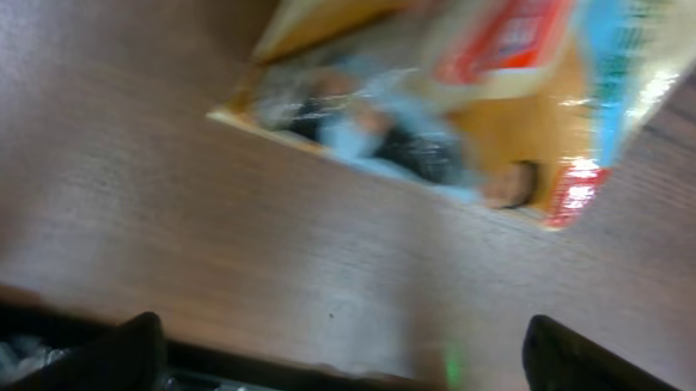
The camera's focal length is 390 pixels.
Euclidean the surface at 187,341–the surface at 461,273: 23.2 cm
camera-to-surface at 374,334 distance: 28.1 cm
the surface at 6,78 distance from lens: 14.5 cm
lens-to-surface at 194,368 distance: 33.4 cm
nearer of the surface at 187,341 and the surface at 461,273: the surface at 461,273
the surface at 254,294 distance to camera: 25.2 cm
depth to the surface at 684,274: 20.3 cm
distance the surface at 374,334 to the surface at 684,274: 18.4 cm
